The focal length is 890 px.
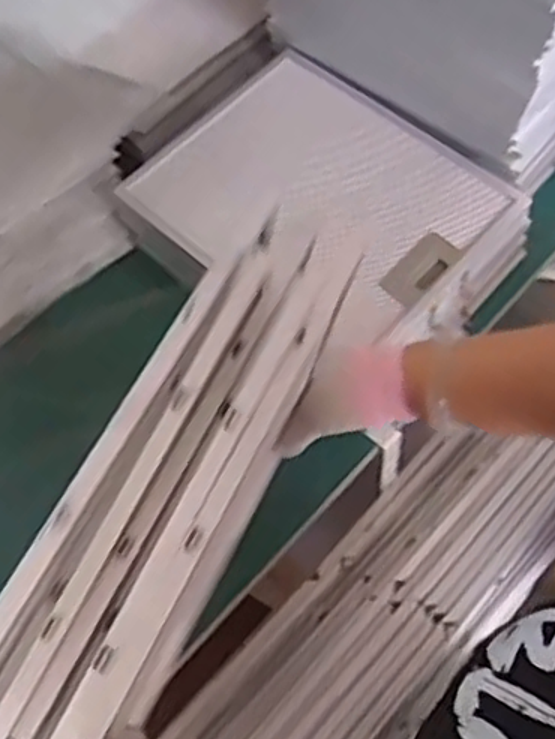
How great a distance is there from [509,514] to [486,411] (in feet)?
1.35

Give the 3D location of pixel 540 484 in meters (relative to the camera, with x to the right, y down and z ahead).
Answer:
(0.282, 0.121, 0.974)

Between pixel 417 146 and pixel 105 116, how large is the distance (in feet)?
1.17

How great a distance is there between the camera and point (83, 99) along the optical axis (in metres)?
0.98

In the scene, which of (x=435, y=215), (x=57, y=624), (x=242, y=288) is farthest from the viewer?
(x=435, y=215)

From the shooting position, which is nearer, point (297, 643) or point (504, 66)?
point (504, 66)

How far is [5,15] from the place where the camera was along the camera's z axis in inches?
44.99

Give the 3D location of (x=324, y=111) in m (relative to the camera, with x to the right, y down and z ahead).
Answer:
(0.053, -0.288, 0.965)

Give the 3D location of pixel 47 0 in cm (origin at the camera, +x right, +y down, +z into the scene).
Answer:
(-30.9, -49.4, 113.9)

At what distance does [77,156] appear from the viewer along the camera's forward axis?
0.96 m

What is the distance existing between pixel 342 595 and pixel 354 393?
1.408 ft

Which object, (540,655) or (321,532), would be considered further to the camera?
(321,532)

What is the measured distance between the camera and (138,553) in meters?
0.41

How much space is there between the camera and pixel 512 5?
74.8cm

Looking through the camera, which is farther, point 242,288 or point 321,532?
point 321,532

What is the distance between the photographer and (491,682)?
1.125ft

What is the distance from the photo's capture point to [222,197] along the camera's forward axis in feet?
3.08

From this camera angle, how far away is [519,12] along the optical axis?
29.56 inches

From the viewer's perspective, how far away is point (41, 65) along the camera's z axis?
1011 millimetres

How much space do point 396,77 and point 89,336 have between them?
0.45m

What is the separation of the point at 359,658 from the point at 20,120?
0.67m

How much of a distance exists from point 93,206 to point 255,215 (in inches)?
7.06

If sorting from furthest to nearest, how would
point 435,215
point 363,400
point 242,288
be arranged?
1. point 435,215
2. point 363,400
3. point 242,288
